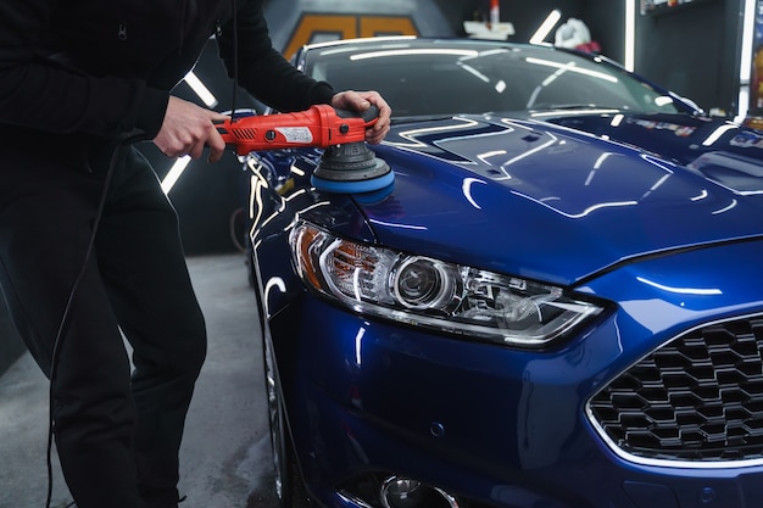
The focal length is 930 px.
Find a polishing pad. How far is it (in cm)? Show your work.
Pixel: (351, 169)
Endpoints: (316, 169), (394, 173)
Size in the image = √((394 - 316)² + (173 - 169)²) = 78 px
Actual size ≈ 16.2 cm
Distance from the camera = focal length × actual size / size in the image = 930 × 16.2 / 78 = 193.2 cm
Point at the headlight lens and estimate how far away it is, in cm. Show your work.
Pixel: (434, 291)
Endpoints: (295, 257), (597, 313)
Size in the image = √((597 - 295)² + (313 - 257)²) = 307 px
Actual size ≈ 57.3 cm
Distance from the camera = focal length × actual size / size in the image = 930 × 57.3 / 307 = 173.6 cm
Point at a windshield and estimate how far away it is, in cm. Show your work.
Pixel: (483, 78)
Endpoints: (304, 67), (673, 104)
Size in the image = √((673 - 304)² + (104 - 67)²) = 371 px
Actual size ≈ 118.1 cm
Distance from the camera = focal length × actual size / size in the image = 930 × 118.1 / 371 = 296.0 cm
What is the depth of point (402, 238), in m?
1.769
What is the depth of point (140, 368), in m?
2.153
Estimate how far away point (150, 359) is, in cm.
212.6
